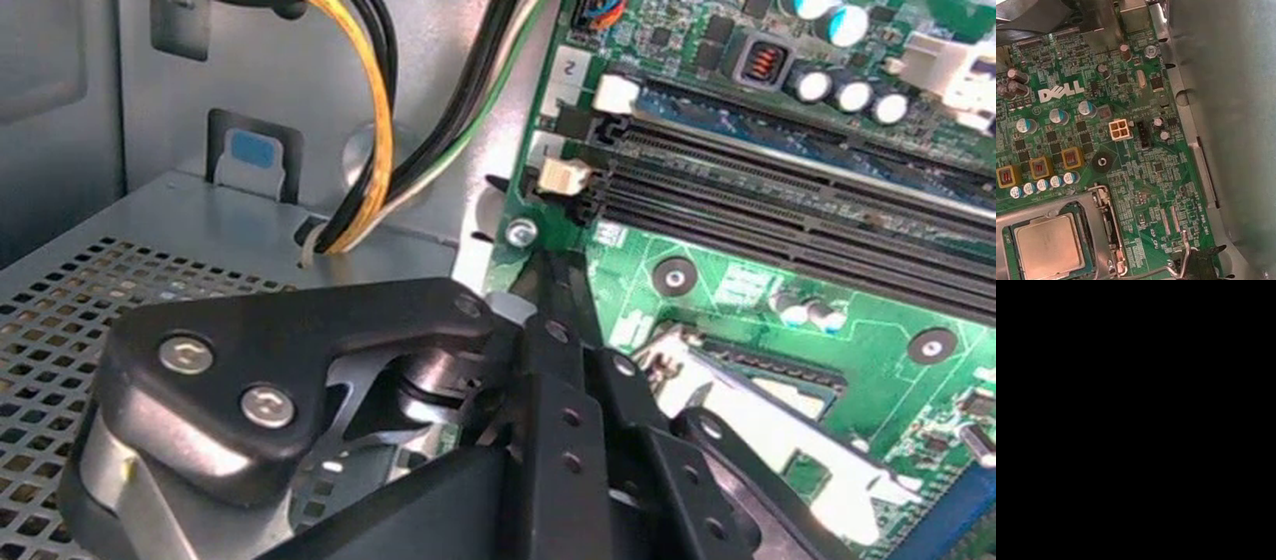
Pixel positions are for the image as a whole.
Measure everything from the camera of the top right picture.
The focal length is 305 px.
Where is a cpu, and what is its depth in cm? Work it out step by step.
Position in the image: (1047, 248)
Edges: (1019, 257), (1079, 242)
Size in pixels = sqrt((1079 - 1019)**2 + (257 - 242)**2) = 62 px
Real size ~ 3.3 cm
Distance from the camera = focal length * real size / size in pixels = 305 * 3.3 / 62 = 16.2 cm
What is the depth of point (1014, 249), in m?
0.164
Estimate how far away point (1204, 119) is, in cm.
15.0
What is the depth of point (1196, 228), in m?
0.173
